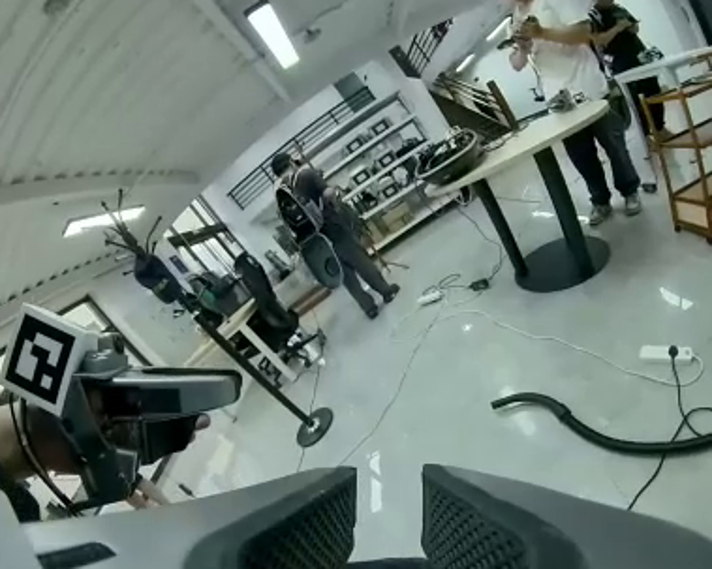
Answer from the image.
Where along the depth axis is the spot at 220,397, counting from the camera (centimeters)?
21.2 cm
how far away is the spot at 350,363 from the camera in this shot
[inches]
83.0 in
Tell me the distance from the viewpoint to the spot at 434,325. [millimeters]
1805 mm
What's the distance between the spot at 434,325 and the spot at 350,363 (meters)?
0.722 m
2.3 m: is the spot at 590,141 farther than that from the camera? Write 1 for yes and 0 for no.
0
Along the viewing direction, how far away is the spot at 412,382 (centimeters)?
147.0 cm
